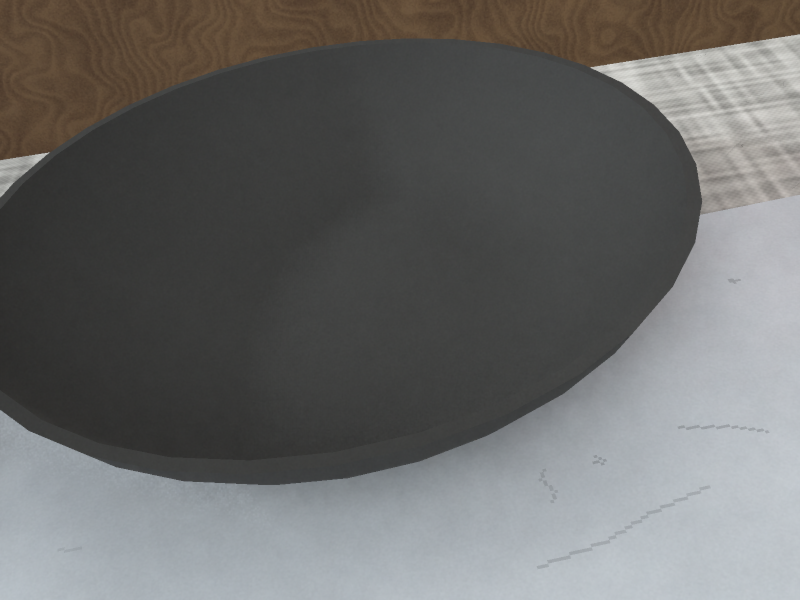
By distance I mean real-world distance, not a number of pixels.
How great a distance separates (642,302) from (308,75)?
0.152 metres

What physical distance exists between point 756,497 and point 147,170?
185mm

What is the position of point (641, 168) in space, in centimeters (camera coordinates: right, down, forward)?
(5.9, -3.2, 22.4)

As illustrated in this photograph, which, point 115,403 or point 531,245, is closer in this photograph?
point 115,403

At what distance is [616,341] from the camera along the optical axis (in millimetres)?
164

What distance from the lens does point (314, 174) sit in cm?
27.8

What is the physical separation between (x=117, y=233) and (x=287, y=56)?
0.253 ft

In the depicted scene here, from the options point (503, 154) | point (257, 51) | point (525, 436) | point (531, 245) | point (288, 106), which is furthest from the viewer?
point (257, 51)

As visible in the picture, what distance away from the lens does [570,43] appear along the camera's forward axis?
63.0 centimetres

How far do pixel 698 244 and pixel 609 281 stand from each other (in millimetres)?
47

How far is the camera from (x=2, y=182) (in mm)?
320

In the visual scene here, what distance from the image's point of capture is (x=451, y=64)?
275mm

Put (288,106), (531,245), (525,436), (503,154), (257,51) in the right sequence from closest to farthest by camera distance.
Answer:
(525,436) → (531,245) → (503,154) → (288,106) → (257,51)

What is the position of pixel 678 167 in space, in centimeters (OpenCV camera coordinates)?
(6.3, -3.0, 20.7)

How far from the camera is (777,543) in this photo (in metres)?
0.169

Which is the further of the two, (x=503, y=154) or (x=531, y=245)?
(x=503, y=154)

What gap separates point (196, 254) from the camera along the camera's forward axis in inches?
10.19

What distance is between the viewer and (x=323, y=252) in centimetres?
25.3

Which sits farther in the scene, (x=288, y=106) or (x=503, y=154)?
(x=288, y=106)

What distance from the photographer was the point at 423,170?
272 mm

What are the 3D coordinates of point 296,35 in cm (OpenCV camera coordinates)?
(-6.9, -17.7, 61.1)

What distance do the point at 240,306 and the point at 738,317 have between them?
0.124 metres
